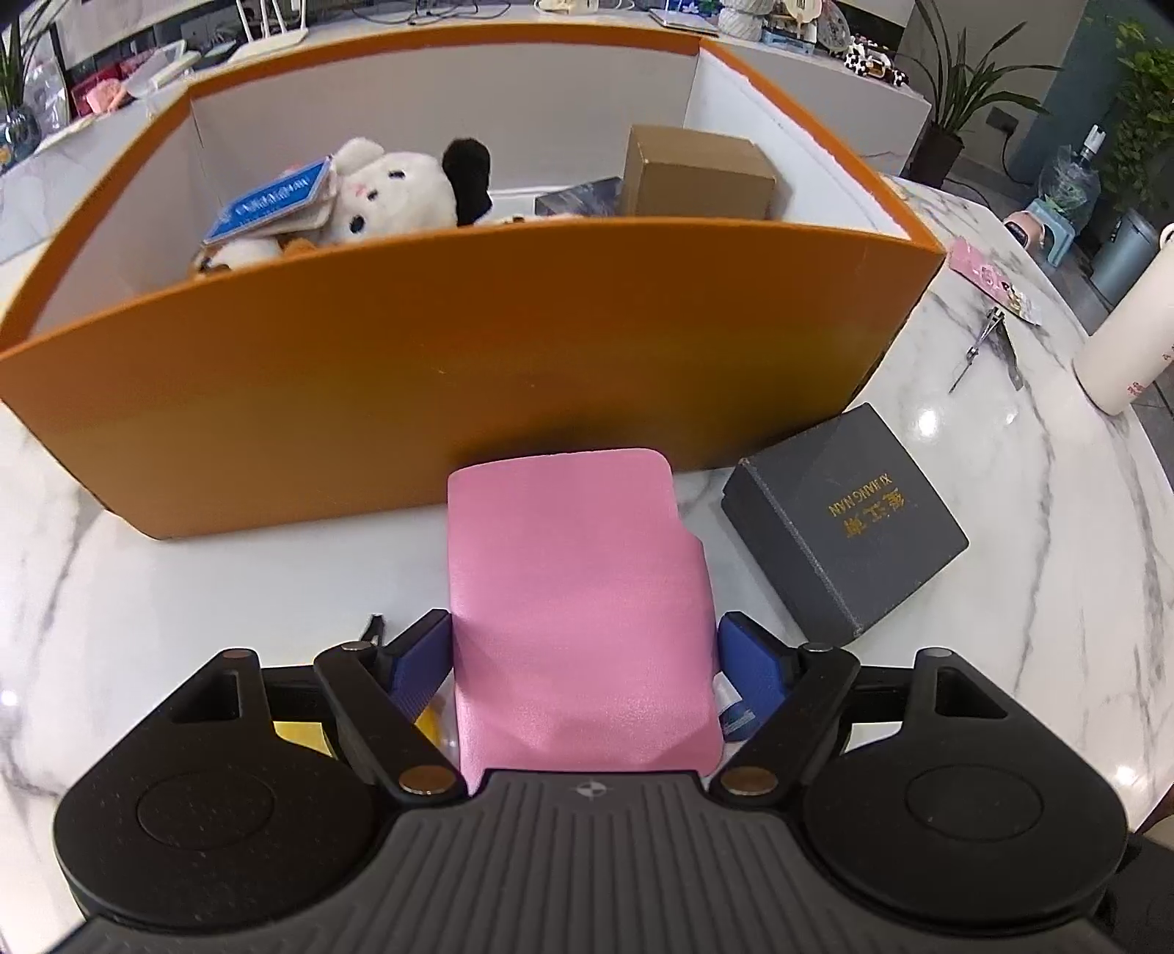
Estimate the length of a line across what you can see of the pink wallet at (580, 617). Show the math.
Actual size ≈ 6.9 cm
Endpoints: (453, 626), (713, 609)
Apparent size = √((713 - 453)² + (626 - 609)²) = 261 px
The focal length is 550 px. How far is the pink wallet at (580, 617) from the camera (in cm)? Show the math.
Distance from the camera = focal length · actual size / apparent size = 550 · 6.9 / 261 = 14.5 cm
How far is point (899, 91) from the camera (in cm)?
106.1
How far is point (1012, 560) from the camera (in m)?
0.217
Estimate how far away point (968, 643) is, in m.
0.194
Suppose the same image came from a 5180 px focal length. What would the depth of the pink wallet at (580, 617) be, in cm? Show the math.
Distance from the camera = focal length · actual size / apparent size = 5180 · 6.9 / 261 = 136.9 cm
